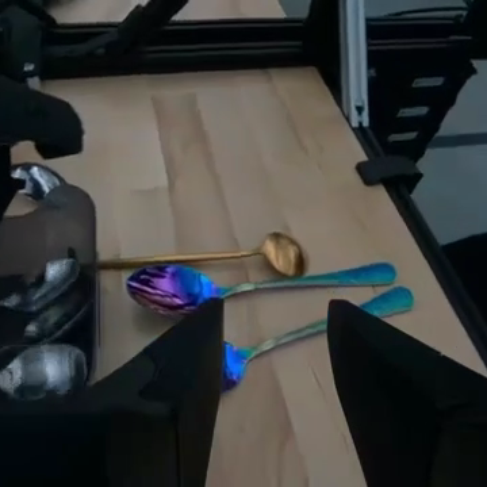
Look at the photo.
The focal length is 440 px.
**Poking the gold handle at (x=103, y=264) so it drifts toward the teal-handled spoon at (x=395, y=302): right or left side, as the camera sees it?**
left

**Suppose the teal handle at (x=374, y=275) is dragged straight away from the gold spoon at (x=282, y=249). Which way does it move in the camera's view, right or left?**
right

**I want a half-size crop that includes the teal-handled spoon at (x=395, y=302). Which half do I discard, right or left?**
left

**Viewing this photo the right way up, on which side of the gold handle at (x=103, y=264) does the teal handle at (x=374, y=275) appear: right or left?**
right

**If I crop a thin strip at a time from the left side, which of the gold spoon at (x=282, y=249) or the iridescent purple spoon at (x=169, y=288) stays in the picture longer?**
the gold spoon

